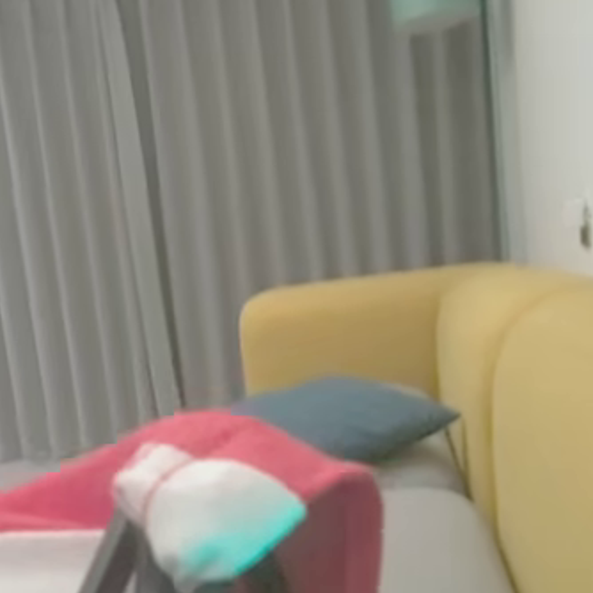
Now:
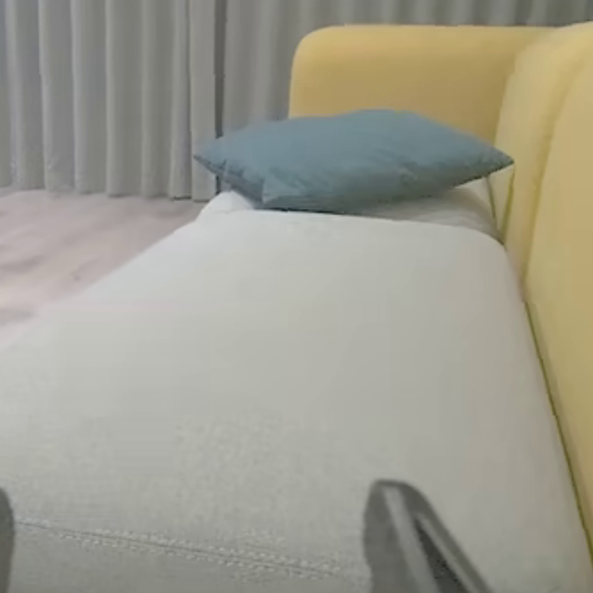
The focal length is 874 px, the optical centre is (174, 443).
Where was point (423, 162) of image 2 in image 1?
[381, 431]
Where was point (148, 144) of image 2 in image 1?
[116, 409]
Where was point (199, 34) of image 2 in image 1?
[149, 307]
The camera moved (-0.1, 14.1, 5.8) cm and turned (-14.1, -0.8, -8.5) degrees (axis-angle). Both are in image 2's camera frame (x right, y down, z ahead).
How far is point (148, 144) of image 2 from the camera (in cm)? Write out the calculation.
In image 1: (116, 409)
Lens distortion: small
With the camera's turn undone = (116, 409) rotated by (14.1, 0.8, 8.5) degrees = (148, 180)
Disparity in y = 180 - 144 = 36 px
Pixels from centre = 180 - 443 = -263 px
Depth = (focal length * move down - pixels from centre * move ahead) / disparity = (874 * 14.1 - (-263) * 5.8) / 36 = (12323.4 - (-1525.4)) / 36 = 13848.8 / 36 = 384.7 cm
